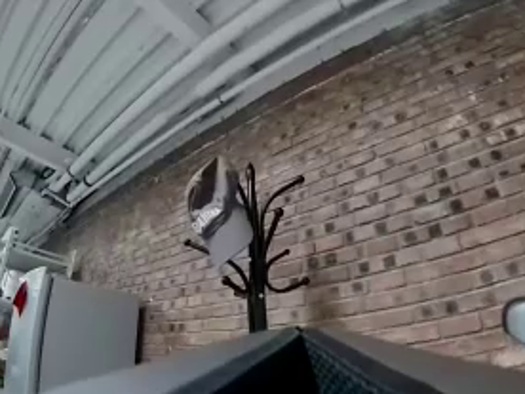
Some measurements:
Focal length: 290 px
the cap @ (217, 216) width estimate = 124 mm
the stand @ (252, 288) observed depth = 730 mm
estimated depth of the cap @ (217, 216) = 635 mm
